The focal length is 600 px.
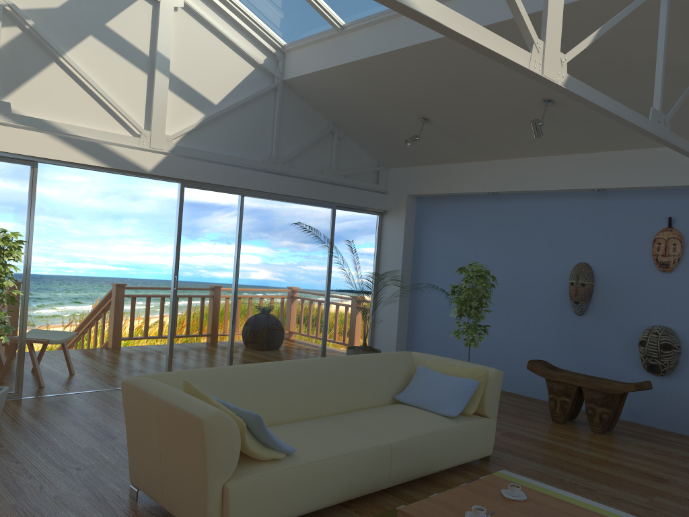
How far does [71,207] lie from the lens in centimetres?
1134

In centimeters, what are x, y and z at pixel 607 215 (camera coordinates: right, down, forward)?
(260, -43, 591)

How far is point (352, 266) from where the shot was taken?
24.8ft

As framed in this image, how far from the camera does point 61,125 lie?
5028 mm

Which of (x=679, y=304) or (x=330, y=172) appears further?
(x=330, y=172)

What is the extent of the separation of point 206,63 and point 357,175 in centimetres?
236

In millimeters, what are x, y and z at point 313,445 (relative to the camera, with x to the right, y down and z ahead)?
(-166, 990, 3165)

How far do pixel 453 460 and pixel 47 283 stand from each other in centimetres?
970

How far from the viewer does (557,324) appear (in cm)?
623

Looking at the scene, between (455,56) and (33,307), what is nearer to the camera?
(455,56)

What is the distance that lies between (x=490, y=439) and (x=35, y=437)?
3.10 meters

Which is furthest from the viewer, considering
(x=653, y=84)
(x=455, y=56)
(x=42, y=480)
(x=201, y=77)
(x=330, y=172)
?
(x=330, y=172)

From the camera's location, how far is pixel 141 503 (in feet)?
10.3

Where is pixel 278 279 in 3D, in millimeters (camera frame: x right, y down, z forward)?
(-737, 238, 6705)

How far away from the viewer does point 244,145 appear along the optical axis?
249 inches

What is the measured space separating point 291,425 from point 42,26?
3894 millimetres

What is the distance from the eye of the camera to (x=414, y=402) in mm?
4134

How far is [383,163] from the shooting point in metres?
7.70

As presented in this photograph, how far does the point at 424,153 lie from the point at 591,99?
4.05 meters

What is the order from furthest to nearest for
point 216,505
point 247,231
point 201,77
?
point 247,231, point 201,77, point 216,505

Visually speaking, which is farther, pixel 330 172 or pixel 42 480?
pixel 330 172

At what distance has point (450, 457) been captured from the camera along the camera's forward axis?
3.76 metres

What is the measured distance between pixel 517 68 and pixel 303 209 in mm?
4501
